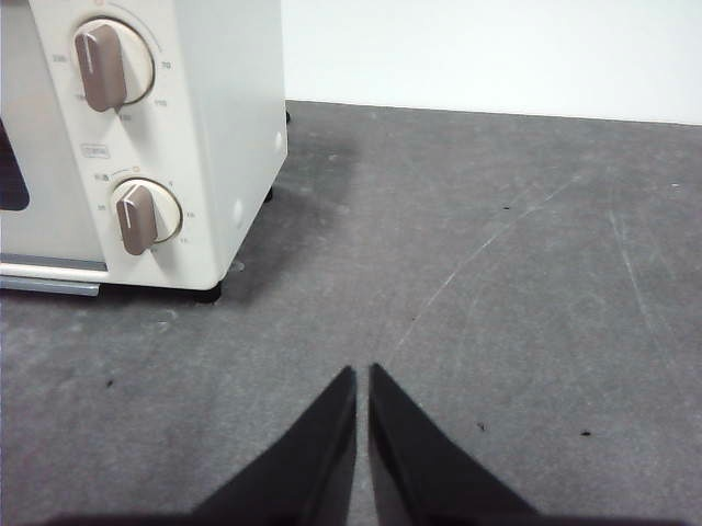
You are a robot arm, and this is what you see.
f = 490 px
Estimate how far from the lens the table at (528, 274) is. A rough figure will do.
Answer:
36 cm
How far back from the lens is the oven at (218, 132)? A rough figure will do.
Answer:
26 cm
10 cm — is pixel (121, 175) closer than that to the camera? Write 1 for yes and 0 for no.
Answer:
0
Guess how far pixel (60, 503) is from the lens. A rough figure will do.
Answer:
21 cm
